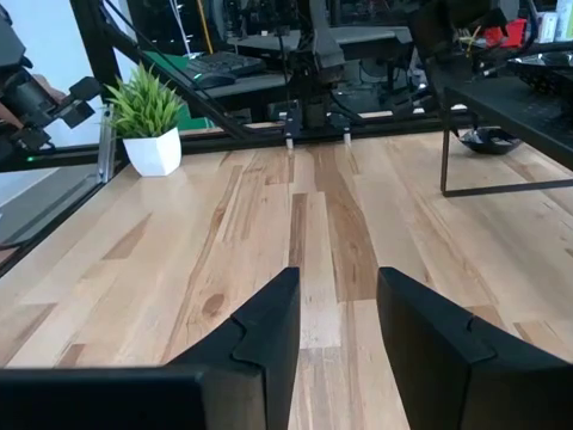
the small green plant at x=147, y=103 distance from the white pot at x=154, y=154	0.080 meters
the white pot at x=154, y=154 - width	0.080 meters
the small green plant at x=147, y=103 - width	0.101 meters
